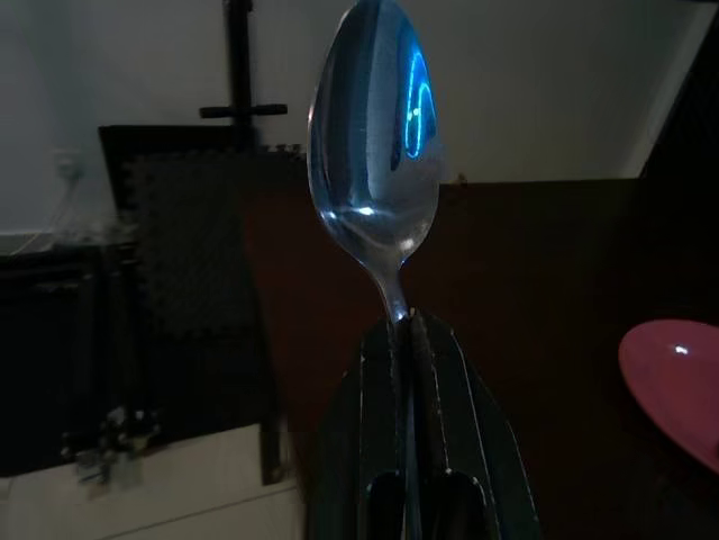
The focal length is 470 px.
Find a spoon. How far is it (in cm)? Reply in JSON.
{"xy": [375, 162], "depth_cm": 12.0}
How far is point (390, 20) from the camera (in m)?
0.12
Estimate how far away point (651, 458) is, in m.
0.32
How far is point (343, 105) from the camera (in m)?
0.12
